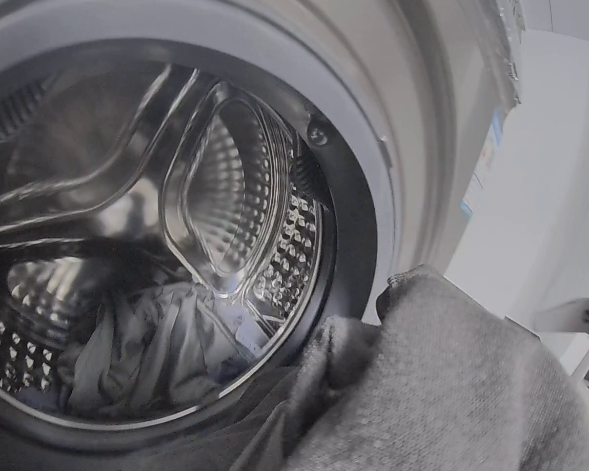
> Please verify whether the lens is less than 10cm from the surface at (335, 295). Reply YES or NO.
NO
